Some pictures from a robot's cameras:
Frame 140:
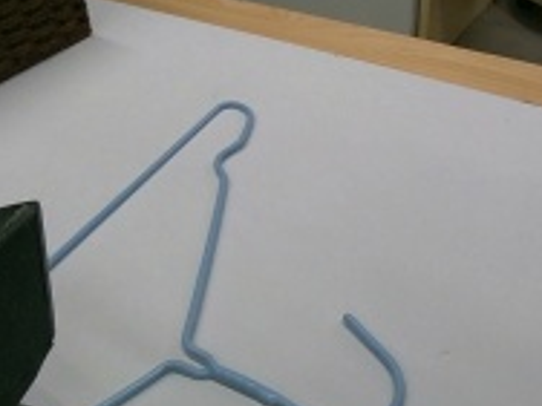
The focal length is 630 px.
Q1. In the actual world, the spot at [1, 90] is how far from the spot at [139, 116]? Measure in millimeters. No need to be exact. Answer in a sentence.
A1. The Euclidean distance from the spot at [1, 90] to the spot at [139, 116] measures 128 mm.

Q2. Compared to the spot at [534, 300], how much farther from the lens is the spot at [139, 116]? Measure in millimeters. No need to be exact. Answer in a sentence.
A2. Along the optical axis, the spot at [139, 116] is offset behind the spot at [534, 300] by 151 mm.

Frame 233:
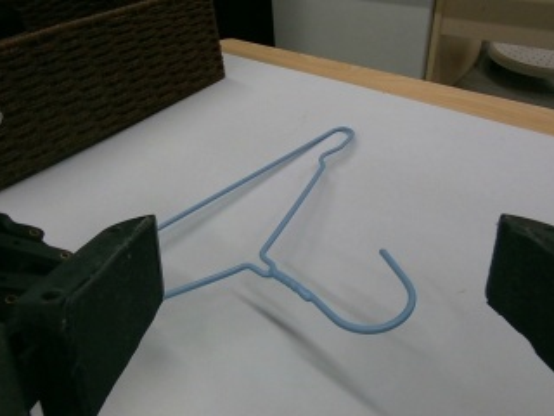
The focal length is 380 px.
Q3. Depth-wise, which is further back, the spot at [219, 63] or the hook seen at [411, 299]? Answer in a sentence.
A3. As for the spot at [219, 63] and the hook seen at [411, 299], the farther away is the spot at [219, 63].

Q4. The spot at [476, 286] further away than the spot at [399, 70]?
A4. no

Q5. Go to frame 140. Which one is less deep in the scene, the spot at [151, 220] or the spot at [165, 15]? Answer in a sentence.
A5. Between the spot at [151, 220] and the spot at [165, 15], the lens is nearest to the spot at [151, 220].

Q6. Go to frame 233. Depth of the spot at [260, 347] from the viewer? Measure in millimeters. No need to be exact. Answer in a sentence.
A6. Seen from the camera, the spot at [260, 347] lies at a depth of 230 mm.

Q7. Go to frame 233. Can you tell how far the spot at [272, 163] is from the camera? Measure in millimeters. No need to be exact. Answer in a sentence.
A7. The estimated depth of the spot at [272, 163] from the camera is 370 mm.

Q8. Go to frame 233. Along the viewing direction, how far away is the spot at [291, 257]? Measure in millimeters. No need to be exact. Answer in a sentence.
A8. The distance between the lens and the spot at [291, 257] is 280 mm.

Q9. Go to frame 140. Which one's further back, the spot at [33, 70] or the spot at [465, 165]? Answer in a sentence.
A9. Checking the spot at [33, 70] against the spot at [465, 165], the farther from the camera turns out to be the spot at [33, 70].

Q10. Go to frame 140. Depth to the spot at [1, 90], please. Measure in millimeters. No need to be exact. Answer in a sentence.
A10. The camera sees the spot at [1, 90] at a depth of 489 mm.

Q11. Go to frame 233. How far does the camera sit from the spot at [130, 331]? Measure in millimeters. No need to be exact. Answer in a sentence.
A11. Relative to the camera, the spot at [130, 331] sits at a depth of 79 mm.

